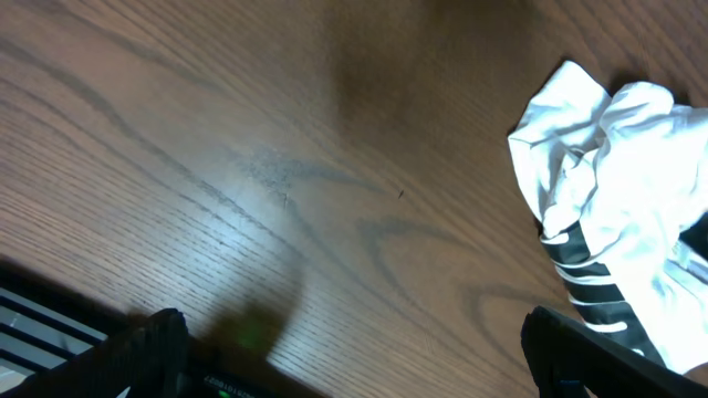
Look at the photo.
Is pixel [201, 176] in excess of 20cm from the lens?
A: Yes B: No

A

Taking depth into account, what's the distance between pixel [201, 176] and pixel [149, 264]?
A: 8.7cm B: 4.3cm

A

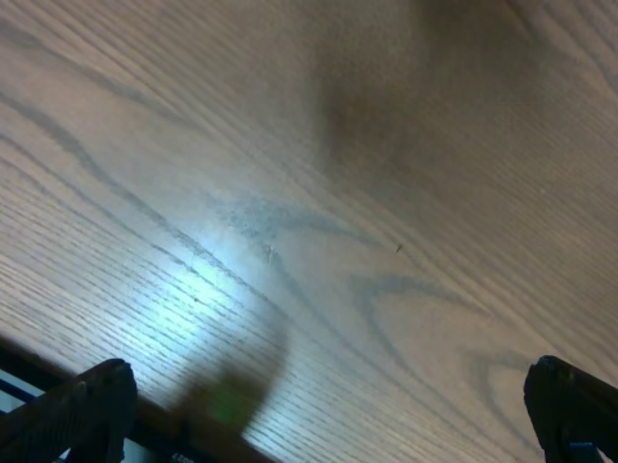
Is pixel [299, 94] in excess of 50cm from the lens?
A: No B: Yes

A

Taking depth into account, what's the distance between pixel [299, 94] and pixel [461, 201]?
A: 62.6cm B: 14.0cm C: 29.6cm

B

